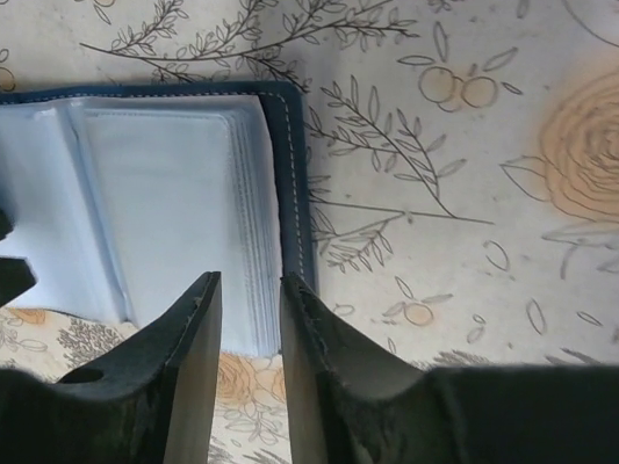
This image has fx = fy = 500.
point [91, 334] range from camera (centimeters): 23.5
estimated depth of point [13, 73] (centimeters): 16.8
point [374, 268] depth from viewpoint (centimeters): 16.9
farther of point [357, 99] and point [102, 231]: point [102, 231]
